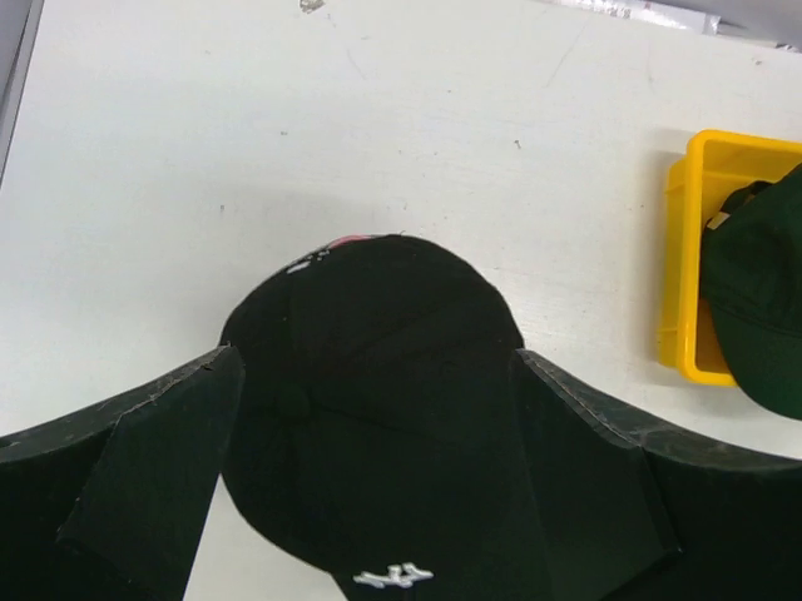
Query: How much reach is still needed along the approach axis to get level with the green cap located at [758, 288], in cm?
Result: 20.2 cm
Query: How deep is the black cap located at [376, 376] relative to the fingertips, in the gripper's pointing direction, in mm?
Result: 59 mm
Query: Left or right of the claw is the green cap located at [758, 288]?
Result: right
